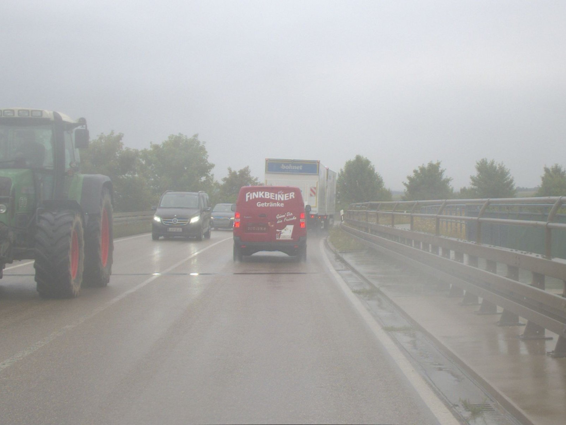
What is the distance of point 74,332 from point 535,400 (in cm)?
624

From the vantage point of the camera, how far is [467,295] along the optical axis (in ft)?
56.7

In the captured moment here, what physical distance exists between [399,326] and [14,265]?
9777 millimetres

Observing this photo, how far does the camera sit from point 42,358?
35.8 ft

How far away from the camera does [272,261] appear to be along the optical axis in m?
29.4

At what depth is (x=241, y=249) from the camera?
29331 millimetres

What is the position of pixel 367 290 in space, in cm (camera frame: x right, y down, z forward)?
(135, 124, 1948)

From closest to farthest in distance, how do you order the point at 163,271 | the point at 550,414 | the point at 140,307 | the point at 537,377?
the point at 550,414 → the point at 537,377 → the point at 140,307 → the point at 163,271

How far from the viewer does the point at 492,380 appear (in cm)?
952

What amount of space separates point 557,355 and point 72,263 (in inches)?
382

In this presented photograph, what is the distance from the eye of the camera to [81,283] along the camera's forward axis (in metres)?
18.7

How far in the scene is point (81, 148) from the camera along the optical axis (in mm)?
20417

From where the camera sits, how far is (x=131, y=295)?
18.3 metres

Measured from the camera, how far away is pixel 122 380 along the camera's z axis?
387 inches

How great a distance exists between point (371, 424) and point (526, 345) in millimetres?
3928

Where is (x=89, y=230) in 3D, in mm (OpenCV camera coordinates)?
(-2978, 270, 18693)

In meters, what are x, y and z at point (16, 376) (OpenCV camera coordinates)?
(-2.16, 1.32, 9.85)

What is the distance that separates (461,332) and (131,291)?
24.7 feet

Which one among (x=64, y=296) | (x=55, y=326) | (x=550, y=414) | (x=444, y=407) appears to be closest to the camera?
(x=550, y=414)

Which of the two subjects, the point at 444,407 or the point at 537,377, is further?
the point at 537,377

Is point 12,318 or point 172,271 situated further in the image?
point 172,271

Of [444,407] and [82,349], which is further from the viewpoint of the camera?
[82,349]

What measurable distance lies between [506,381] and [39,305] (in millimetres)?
8981
